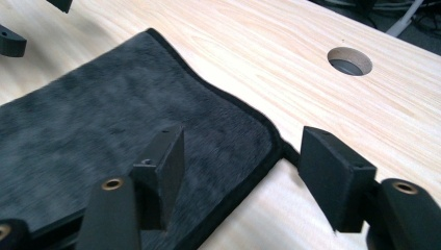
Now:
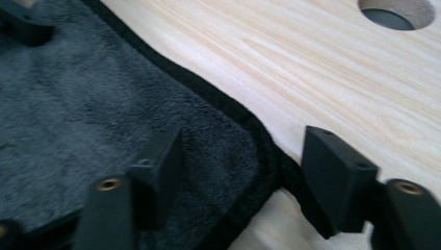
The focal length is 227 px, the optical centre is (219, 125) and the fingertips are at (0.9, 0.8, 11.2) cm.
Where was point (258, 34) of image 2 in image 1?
[266, 72]
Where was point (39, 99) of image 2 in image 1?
[138, 105]
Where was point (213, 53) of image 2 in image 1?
[239, 82]
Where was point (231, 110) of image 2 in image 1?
[256, 115]
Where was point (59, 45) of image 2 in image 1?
[142, 71]
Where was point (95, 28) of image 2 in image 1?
[167, 62]
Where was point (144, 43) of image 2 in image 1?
[197, 75]
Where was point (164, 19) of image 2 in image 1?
[205, 59]
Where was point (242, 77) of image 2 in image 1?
[258, 98]
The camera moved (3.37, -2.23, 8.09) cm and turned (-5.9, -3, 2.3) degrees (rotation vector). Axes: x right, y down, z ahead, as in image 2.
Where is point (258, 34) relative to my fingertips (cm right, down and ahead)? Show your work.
Match in image 1: (266, 72)
Lens distortion: small
Corrected for the turn = (266, 72) rotated by (5.9, 3, -2.3) degrees = (277, 44)
Shift in x = 277 − 258 = 19 px
Pixels from centre = 277 − 219 = 58 px
Depth = (focal length × move right − pixels from centre × move ahead) / shift = (227 × 3.37 − 58 × 8.09) / 19 = (764.99 − 469.22) / 19 = 295.77 / 19 = 15.6 cm
Right of the camera = (x − centre x) × depth / focal length = (258 − 219) × 15.6 / 227 = 2.7 cm
Down from the camera = (y − centre y) × depth / focal length = (34 − 125) × 15.6 / 227 = -6.3 cm
Offset = (right, down, depth) − fingertips = (2.7, -6.3, 15.6) − (0.9, 0.8, 11.2) = (1.8, -7.1, 4.4) cm
Between the fingers? no
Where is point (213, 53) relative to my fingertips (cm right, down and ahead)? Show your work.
Match in image 1: (239, 82)
Lens distortion: small
Corrected for the turn = (239, 82) rotated by (5.9, 3, -2.3) degrees = (249, 56)
Shift in x = 249 − 213 = 36 px
Pixels from centre = 249 − 219 = 30 px
Depth = (focal length × move right − pixels from centre × move ahead) / shift = (227 × 3.37 − 30 × 8.09) / 36 = (764.99 − 242.7) / 36 = 522.29 / 36 = 14.5 cm
Right of the camera = (x − centre x) × depth / focal length = (213 − 219) × 14.5 / 227 = -0.4 cm
Down from the camera = (y − centre y) × depth / focal length = (53 − 125) × 14.5 / 227 = -4.6 cm
Offset = (right, down, depth) − fingertips = (-0.4, -4.6, 14.5) − (0.9, 0.8, 11.2) = (-1.3, -5.4, 3.3) cm
Between the fingers? no
